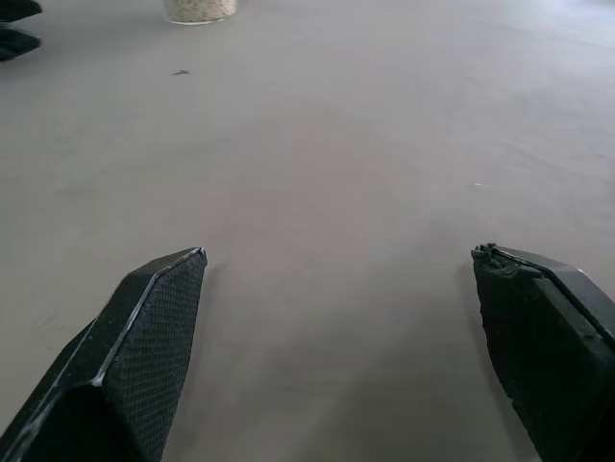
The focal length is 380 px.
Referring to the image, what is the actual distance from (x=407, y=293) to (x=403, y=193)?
4.4cm

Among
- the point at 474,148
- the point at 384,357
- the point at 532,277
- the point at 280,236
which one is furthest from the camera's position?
the point at 474,148

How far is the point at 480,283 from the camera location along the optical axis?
0.089 meters

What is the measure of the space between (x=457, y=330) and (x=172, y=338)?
0.229 ft

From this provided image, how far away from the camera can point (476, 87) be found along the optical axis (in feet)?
0.629

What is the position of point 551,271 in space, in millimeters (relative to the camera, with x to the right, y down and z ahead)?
(47, 8, 72)

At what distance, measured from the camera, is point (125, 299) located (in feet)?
0.223

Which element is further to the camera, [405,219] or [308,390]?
[405,219]

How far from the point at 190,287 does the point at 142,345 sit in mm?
26

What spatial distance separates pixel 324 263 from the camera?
0.382 ft

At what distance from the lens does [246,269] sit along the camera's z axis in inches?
4.57

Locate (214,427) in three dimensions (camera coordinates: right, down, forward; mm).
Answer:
(-20, 44, 84)

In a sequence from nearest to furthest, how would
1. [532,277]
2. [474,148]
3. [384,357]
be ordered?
[532,277]
[384,357]
[474,148]

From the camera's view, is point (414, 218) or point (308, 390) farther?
point (414, 218)

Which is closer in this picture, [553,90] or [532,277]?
[532,277]

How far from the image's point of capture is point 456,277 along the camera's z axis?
109mm

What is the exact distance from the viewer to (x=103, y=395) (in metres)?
0.055

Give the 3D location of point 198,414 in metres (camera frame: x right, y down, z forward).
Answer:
(-0.024, 0.042, 0.086)

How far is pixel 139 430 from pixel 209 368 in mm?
33

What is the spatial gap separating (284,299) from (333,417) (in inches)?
1.36

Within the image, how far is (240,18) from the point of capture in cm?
29.4

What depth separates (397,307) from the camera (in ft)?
0.340
